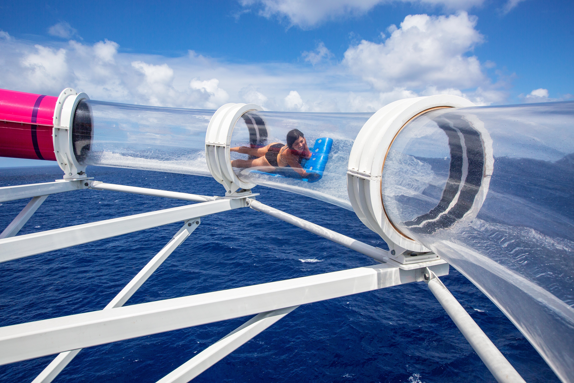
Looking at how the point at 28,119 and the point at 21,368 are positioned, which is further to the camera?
the point at 21,368

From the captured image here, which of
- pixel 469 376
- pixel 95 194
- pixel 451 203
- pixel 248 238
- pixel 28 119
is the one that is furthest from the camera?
pixel 95 194

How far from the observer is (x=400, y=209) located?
9.84ft

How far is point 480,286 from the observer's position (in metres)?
2.72

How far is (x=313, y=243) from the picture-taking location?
2892cm

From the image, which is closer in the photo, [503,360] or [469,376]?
[503,360]

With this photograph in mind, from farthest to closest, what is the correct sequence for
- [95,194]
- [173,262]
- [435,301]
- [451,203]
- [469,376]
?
[95,194] → [173,262] → [435,301] → [469,376] → [451,203]

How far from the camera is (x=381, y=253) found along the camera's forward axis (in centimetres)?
352

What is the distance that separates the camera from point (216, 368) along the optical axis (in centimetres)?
1355

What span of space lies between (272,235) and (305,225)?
27.3 m

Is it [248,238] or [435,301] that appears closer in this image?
[435,301]

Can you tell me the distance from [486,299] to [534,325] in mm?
21030

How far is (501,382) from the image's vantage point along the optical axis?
84.6 inches

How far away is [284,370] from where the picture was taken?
44.5 feet

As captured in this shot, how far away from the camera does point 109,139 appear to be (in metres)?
7.39

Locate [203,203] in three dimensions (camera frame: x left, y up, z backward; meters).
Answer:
(1.50, -0.22, -5.78)

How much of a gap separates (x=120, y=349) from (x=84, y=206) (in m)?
43.8

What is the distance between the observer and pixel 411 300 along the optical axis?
19.0 m

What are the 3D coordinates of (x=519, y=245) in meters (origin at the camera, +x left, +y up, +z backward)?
(-1.60, -0.37, -2.22)

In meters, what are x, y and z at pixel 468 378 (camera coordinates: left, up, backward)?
(-7.22, -7.46, -12.83)

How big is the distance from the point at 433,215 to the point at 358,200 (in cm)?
68

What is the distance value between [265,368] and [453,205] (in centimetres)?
1344

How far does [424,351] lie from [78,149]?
15.5m
